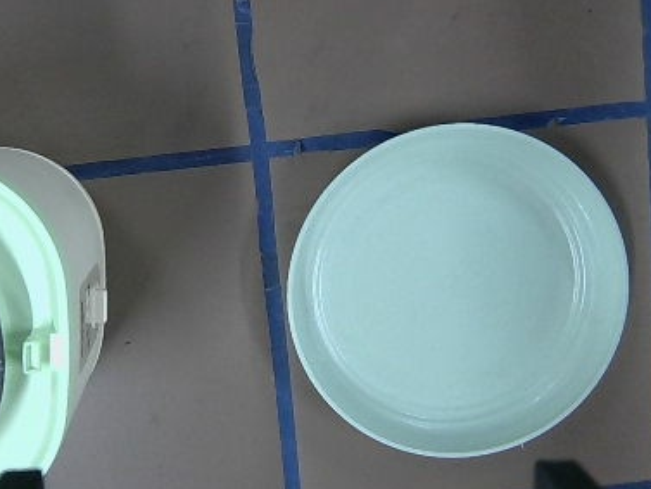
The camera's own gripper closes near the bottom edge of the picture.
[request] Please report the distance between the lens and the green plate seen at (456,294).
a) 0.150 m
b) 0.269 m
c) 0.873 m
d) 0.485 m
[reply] d
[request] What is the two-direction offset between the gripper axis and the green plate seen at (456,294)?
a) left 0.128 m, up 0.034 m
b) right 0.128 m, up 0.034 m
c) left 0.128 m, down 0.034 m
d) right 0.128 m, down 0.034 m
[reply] d
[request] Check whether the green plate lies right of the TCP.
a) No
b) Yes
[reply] b
